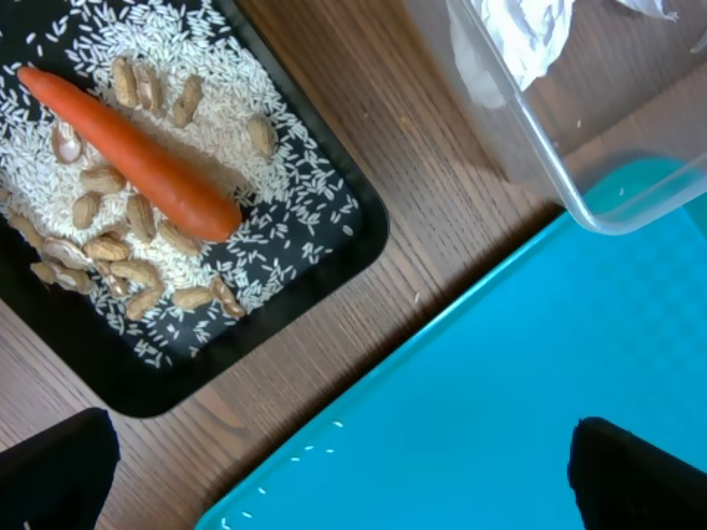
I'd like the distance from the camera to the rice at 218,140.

26.2 cm

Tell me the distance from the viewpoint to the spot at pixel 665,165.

28.4 cm

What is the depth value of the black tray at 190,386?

28.1 cm

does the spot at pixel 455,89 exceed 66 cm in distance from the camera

no

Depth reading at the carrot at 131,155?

24.3 cm

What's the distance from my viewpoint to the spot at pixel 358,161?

27.7 cm

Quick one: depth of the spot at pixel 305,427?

30.6 cm

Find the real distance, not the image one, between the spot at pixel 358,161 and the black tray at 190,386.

16.5 cm

